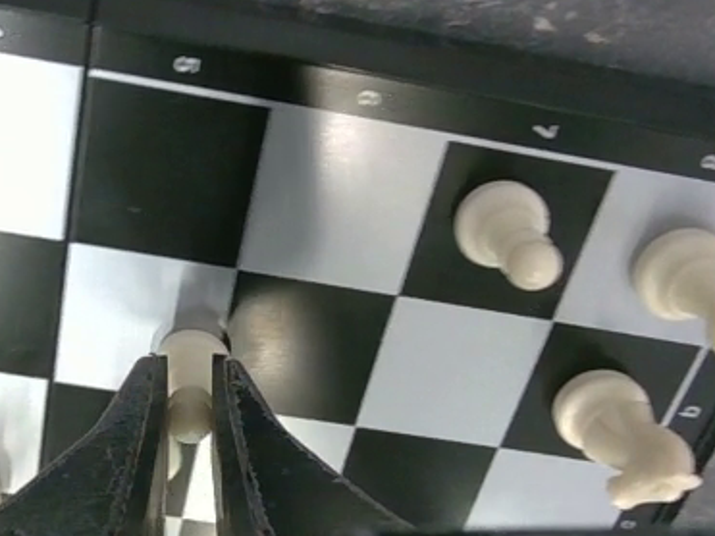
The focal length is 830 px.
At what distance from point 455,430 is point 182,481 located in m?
0.06

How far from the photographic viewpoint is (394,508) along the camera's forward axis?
188mm

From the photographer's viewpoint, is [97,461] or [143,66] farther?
[143,66]

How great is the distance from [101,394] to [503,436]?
0.09m

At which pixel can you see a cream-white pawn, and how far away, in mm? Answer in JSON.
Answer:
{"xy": [191, 388], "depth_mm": 142}

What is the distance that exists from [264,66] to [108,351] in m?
0.06

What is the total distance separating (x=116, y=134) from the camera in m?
0.14

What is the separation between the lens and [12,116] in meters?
0.14

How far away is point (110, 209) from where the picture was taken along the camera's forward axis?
14.6 centimetres

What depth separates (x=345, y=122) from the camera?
14.7cm

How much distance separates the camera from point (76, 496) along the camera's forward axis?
81 mm

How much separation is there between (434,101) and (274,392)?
0.07m

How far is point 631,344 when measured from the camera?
177 millimetres

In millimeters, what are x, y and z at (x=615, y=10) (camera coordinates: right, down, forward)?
(46, -47, 163)

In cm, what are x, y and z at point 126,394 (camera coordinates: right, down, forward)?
(-3.4, 1.9, 11.8)

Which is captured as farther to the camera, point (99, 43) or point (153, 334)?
point (153, 334)

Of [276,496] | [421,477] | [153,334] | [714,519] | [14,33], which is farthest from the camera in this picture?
[714,519]

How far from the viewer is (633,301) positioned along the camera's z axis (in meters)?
0.17
